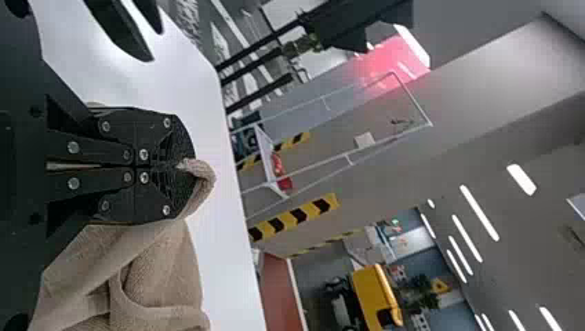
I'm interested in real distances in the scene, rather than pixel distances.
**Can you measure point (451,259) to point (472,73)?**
About 10.98 m

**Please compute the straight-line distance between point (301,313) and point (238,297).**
About 2.59 m

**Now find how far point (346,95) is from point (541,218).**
About 2.97 m

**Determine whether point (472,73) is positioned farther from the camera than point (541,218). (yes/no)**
No

